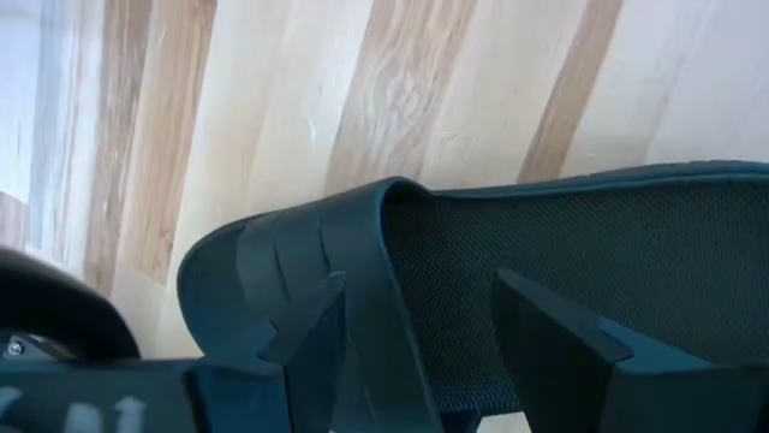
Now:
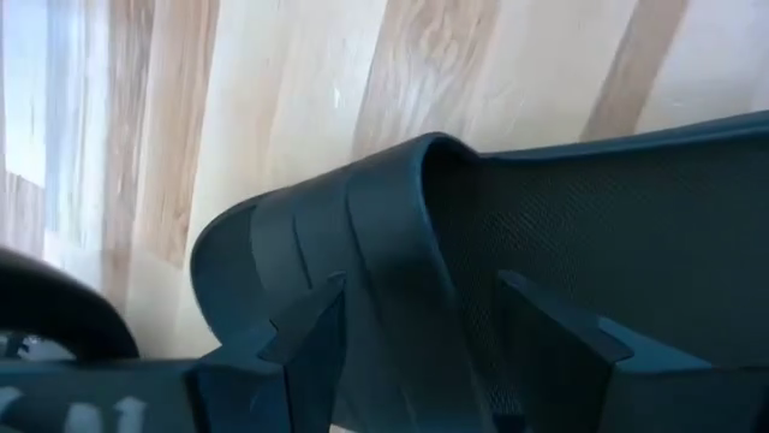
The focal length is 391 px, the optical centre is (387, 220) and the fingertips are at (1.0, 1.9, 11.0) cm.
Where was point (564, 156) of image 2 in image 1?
[503, 196]
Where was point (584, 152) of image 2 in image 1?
[520, 193]
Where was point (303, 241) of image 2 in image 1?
[283, 261]
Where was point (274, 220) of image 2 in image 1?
[259, 245]
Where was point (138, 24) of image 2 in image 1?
[131, 58]
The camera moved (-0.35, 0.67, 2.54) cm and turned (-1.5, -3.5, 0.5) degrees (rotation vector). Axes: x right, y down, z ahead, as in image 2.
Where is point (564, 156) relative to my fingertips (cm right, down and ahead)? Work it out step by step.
In image 1: (503, 196)
Lens distortion: small
Without the rotation = (503, 196) rotated by (1.5, 3.5, -0.5) degrees = (529, 184)
Parallax in x = 529 - 564 = -35 px
Pixels from centre = 529 - 387 = 142 px
Depth = (focal length * move right - pixels from centre * move ahead) / parallax = (391 * (-0.35) - 142 * 2.54) / (-35) = (-136.85 - 360.68) / (-35) = -497.53 / (-35) = 14.2 cm
Right of the camera = (x - centre x) * depth / focal length = (564 - 387) * 14.2 / 391 = 6.4 cm
Down from the camera = (y - centre y) * depth / focal length = (156 - 220) * 14.2 / 391 = -2.3 cm
Offset = (right, down, depth) - fingertips = (6.4, -2.3, 14.2) - (1.0, 1.9, 11.0) = (5.4, -4.2, 3.2) cm
Between the fingers? no
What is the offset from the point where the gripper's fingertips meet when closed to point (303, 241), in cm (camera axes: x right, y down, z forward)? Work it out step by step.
In image 1: (283, 261)
Lens distortion: small, but the shift is too small to rely on once the turn is undone
Depth ~ 13.2 cm
Right of the camera = (x - centre x) * depth / focal length = (303 - 387) * 13.2 / 391 = -2.8 cm
Down from the camera = (y - centre y) * depth / focal length = (241 - 220) * 13.2 / 391 = 0.7 cm
Offset = (right, down, depth) - fingertips = (-2.8, 0.7, 13.2) - (1.0, 1.9, 11.0) = (-3.8, -1.2, 2.2) cm
Between the fingers? no
